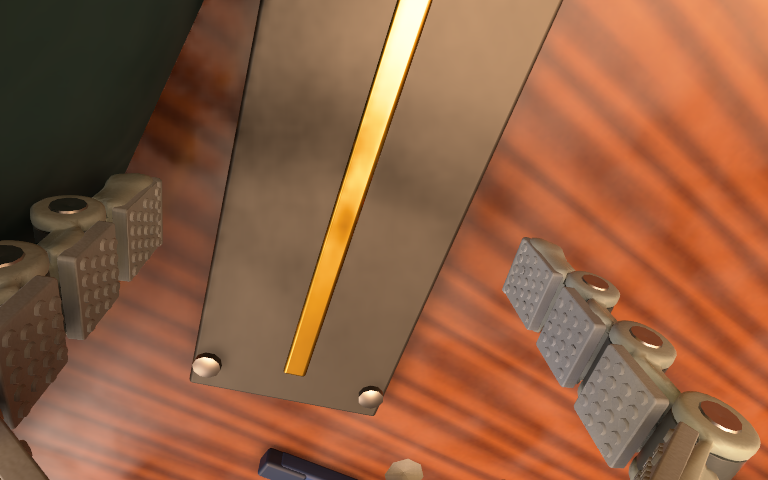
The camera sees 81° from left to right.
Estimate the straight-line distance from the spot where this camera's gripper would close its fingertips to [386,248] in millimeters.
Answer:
32

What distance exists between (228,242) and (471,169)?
0.316 ft

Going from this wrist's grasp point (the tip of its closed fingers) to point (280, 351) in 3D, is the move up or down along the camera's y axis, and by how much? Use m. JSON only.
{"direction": "down", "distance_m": 0.050}

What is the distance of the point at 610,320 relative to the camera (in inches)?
4.58

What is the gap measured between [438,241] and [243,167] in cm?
7.9

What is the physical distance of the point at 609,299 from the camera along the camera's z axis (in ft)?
0.414

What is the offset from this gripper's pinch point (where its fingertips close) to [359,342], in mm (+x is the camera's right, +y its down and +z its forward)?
(1, 46, 51)

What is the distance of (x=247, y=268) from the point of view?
0.179 metres

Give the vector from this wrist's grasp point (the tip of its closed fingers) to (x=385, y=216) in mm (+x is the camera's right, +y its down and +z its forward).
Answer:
(12, -9, 23)

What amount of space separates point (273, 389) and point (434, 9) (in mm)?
172

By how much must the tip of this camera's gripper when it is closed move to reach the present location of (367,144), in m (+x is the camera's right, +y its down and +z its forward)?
(0.006, -0.033, 0.008)

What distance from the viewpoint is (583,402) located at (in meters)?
0.112

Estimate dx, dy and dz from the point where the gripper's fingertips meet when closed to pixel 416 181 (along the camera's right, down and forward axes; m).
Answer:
(0.024, -0.021, 0.017)

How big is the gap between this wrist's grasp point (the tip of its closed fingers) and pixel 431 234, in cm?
4.1

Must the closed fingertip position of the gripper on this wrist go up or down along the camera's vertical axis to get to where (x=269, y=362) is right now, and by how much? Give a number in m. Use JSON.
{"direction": "down", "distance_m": 0.056}

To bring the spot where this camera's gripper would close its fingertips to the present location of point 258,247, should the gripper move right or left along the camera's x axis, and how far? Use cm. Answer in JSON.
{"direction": "left", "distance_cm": 3.7}

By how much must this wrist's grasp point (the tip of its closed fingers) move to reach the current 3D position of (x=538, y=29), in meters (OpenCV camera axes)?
(0.061, -0.067, -0.005)

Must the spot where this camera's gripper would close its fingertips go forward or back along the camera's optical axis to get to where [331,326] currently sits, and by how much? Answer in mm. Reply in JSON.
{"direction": "forward", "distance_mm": 46}

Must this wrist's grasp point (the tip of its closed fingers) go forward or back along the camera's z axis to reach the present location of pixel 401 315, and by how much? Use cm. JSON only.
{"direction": "forward", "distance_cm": 4.5}

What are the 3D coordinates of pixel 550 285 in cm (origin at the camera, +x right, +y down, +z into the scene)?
(5.0, 1.4, 13.6)
